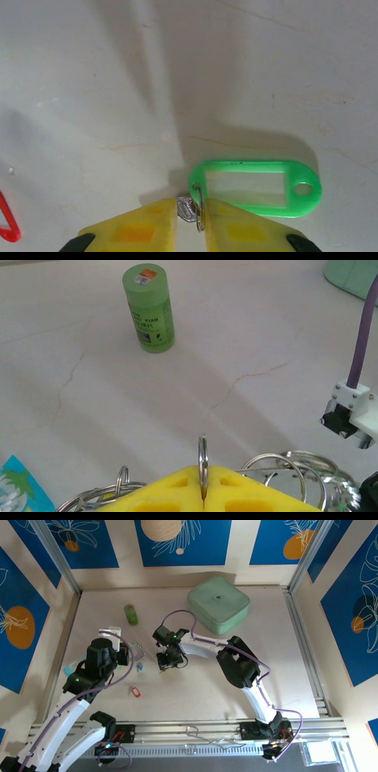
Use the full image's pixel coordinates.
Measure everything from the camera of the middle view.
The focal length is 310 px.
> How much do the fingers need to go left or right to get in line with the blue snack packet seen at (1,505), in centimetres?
left 19.0
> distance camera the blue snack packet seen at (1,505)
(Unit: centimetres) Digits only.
28.6
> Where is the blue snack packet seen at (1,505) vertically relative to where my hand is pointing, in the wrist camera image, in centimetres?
down 16.9
